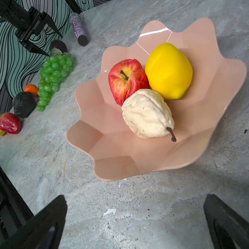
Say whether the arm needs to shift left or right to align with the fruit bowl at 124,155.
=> left
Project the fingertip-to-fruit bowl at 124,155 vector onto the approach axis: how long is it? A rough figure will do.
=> 10 cm
